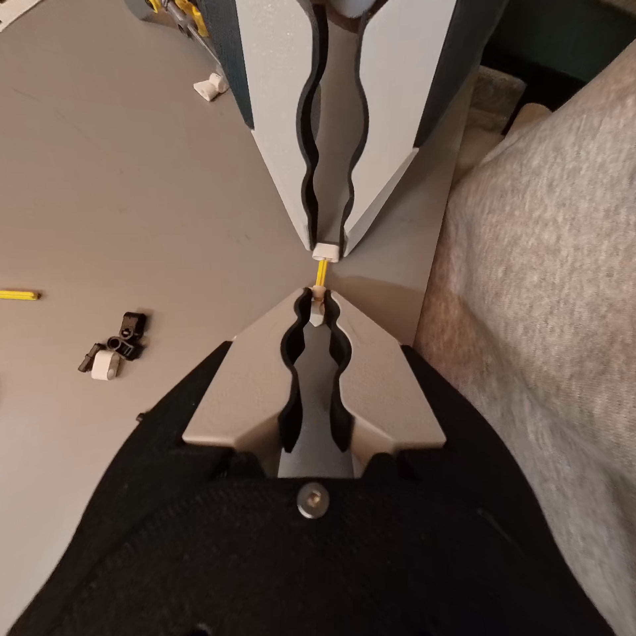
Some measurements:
quick q: the surface at <429, 33> under 14 cm from the cam? Yes or no?
Yes.
What is the distance between the camera and the surface at <10, 562>?
The camera sees the surface at <10, 562> at a depth of 13.1 cm.
Determine whether the surface at <409, 33> or the surface at <4, 228> is closer to the camera.
Between the surface at <409, 33> and the surface at <4, 228>, the one more in the foreground is the surface at <409, 33>.
I'd like the distance from the camera to the surface at <105, 357>.
From the lens, the surface at <105, 357> is about 13.9 cm away.
